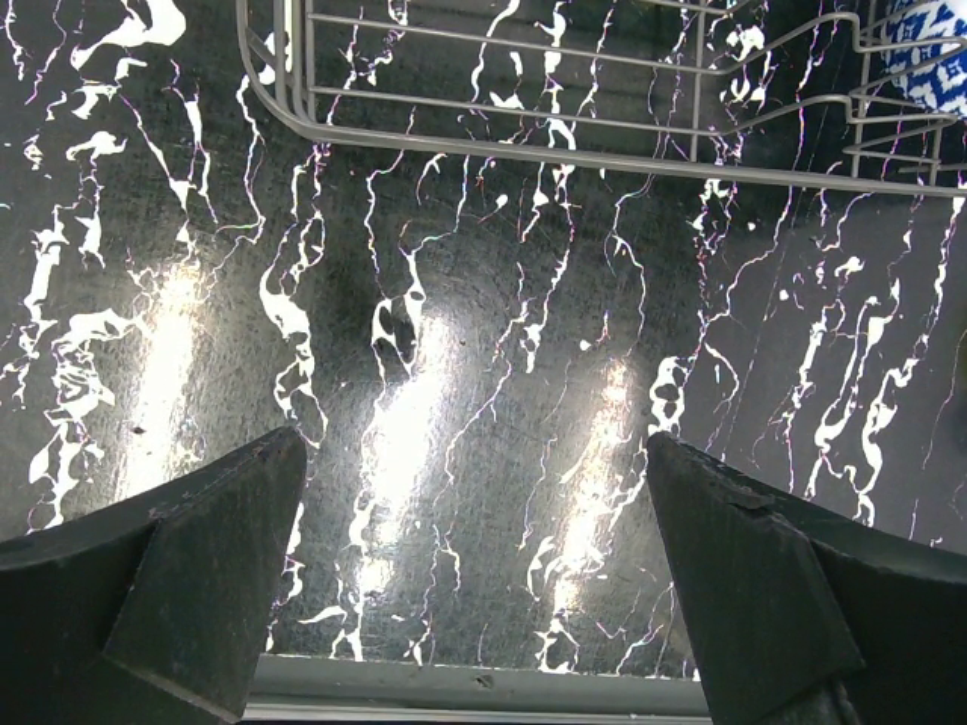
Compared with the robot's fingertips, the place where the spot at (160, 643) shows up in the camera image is lower.
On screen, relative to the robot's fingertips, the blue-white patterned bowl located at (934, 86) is higher.
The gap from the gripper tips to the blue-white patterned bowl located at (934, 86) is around 31 centimetres.
